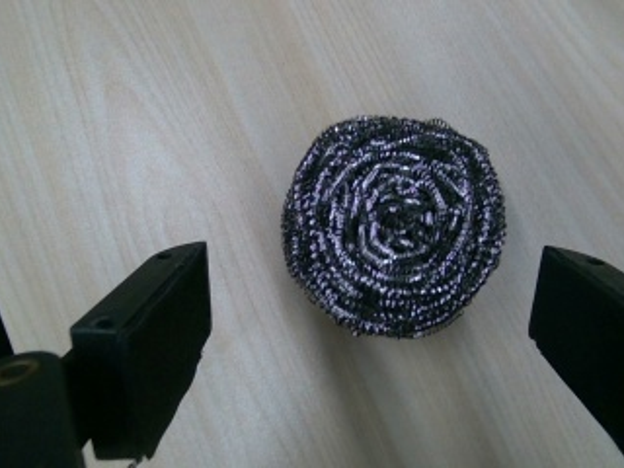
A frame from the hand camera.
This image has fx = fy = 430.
Input: Which one is more in the foreground, the spot at (36,34) or the spot at (572,71)?
Output: The spot at (572,71) is closer to the camera.
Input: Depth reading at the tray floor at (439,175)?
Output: The camera can't see the tray floor from here.
